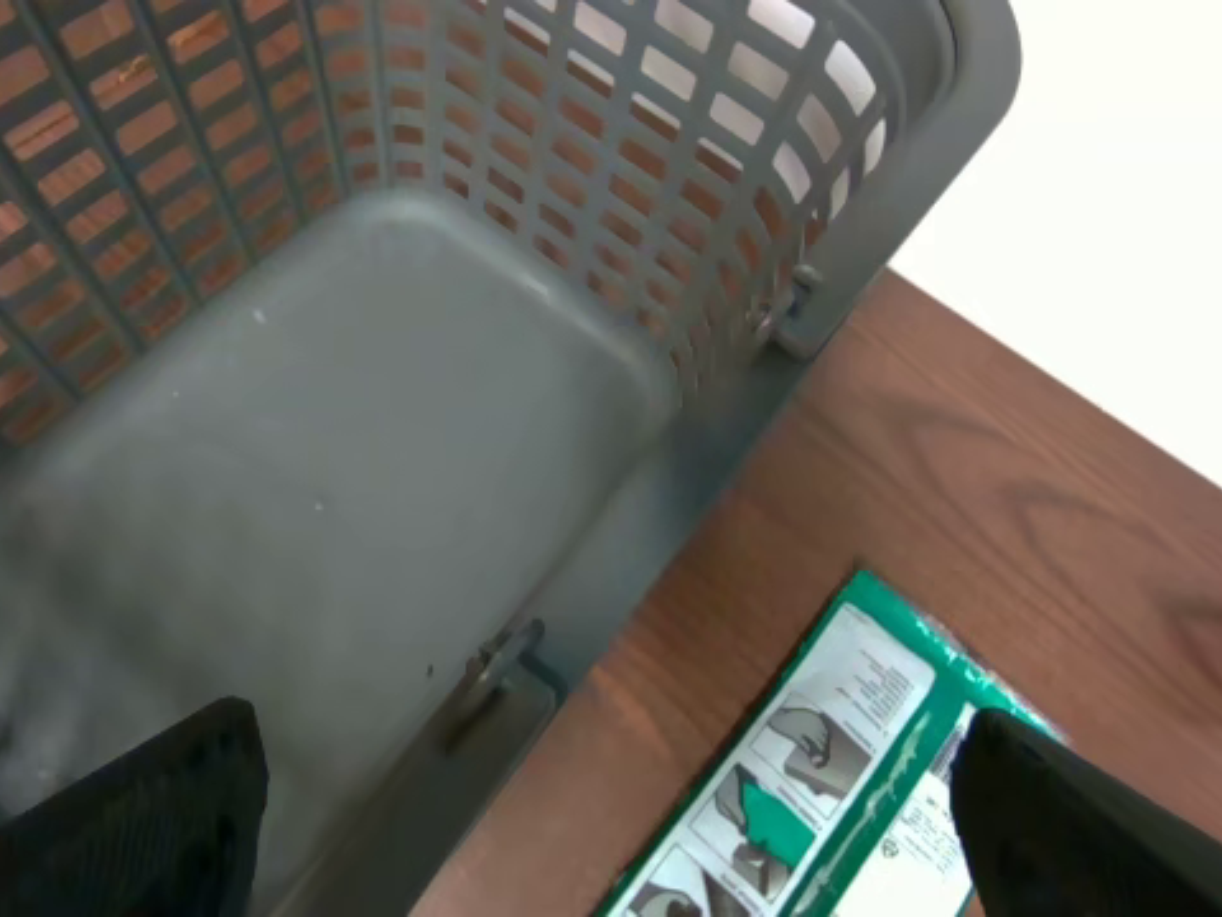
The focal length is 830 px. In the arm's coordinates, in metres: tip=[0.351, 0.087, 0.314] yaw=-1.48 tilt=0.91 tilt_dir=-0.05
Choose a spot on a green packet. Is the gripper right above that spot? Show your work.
Green packet: at (808, 831)
Where the gripper would land: (483, 827)
Error right in the image ≈ 0.153 m
Error up in the image ≈ 0.000 m
Image right, in the arm's axes = (cos(yaw), sin(yaw)) = (cos(-1.48), sin(-1.48)) = (0.091, -0.996)
Image up, in the arm's axes = (-sin(yaw), cos(yaw)) = (0.996, 0.091)
Move = error right · image right + error up · image up = 0.153 · (0.091, -0.996) + 0.000 · (0.996, 0.091) = (0.014, -0.152) m
Target = tip + move = (0.351, 0.087) + (0.014, -0.152) = (0.365, -0.065) m
Length of the move = √(0.014² + (-0.152)²) = 0.153 m
Lined up (within 0.02 m)? 0.153 ≥ 0.02, so no
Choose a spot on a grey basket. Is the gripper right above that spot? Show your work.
Grey basket: at (413, 447)
Where the gripper would land: (483, 827)
Error right in the image ≈ -0.052 m
Error up in the image ≈ 0.189 m
Image right, in the arm's axes = (cos(yaw), sin(yaw)) = (cos(-1.48), sin(-1.48)) = (0.091, -0.996)
Image up, in the arm's axes = (-sin(yaw), cos(yaw)) = (0.996, 0.091)
Move = error right · image right + error up · image up = -0.052 · (0.091, -0.996) + 0.189 · (0.996, 0.091) = (0.184, 0.069) m
Target = tip + move = (0.351, 0.087) + (0.184, 0.069) = (0.535, 0.156) m
Length of the move = √(0.184² + 0.069²) = 0.197 m
Lined up (within 0.02 m)? 0.197 ≥ 0.02, so no
